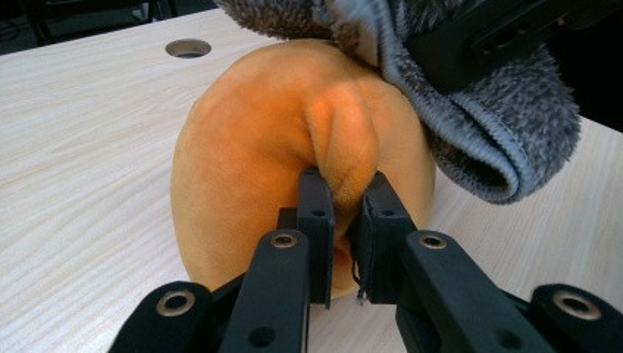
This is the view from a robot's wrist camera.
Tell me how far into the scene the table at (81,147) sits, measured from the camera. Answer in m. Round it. 0.24 metres.
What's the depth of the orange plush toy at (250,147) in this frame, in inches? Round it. 4 inches.
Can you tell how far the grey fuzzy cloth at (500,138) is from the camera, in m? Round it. 0.10 metres.
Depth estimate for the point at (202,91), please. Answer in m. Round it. 0.30 metres.
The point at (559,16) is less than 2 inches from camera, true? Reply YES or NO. NO.
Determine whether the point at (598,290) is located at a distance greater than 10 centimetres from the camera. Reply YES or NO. YES.
